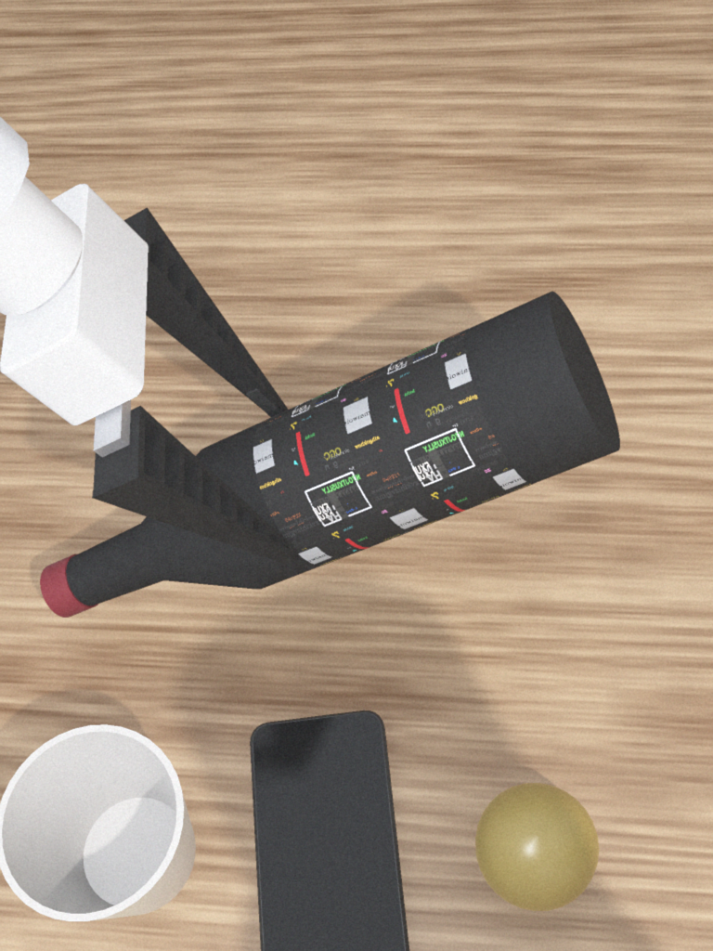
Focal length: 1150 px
From the lens, the ball at pixel [537, 846] is about 0.506 m away.
Of the cup at pixel [96, 827] and the bottle at pixel [379, 458], the one in front from the camera's view is the bottle.
For the spot at pixel [10, 287] versus the spot at pixel [637, 359], closer to the camera is the spot at pixel [10, 287].
